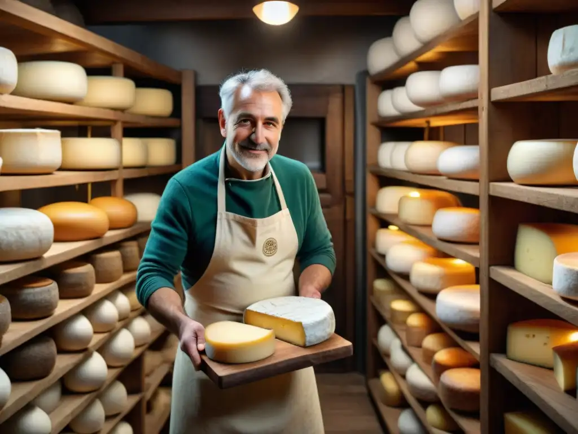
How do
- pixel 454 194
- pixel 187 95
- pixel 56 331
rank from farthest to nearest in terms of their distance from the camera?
pixel 187 95
pixel 454 194
pixel 56 331

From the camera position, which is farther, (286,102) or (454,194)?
(454,194)

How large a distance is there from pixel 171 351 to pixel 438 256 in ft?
5.63

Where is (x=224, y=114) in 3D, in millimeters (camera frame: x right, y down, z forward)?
(-203, -320, 2070)

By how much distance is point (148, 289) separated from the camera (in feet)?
6.17

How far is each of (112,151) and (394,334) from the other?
5.78 feet

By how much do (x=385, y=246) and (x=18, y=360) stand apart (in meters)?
2.09

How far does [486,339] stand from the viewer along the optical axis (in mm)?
1974

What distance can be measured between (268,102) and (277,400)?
90 centimetres

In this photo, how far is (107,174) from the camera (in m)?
2.89

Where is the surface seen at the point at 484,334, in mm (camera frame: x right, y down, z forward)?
(591, 357, 2000)

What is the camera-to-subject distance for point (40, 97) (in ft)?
7.72

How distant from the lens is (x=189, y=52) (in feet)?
14.4

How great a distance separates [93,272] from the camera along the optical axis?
2.61 m

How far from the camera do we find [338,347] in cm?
175

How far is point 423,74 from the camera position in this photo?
281 cm

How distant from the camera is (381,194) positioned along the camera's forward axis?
3783 mm

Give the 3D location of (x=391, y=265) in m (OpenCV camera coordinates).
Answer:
(0.50, 0.24, 3.25)

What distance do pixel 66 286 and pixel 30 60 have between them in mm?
1203

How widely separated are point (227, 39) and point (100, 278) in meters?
2.15

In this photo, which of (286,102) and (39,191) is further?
(39,191)

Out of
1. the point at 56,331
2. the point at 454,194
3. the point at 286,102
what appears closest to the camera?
the point at 286,102

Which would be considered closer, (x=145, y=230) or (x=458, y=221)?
(x=458, y=221)
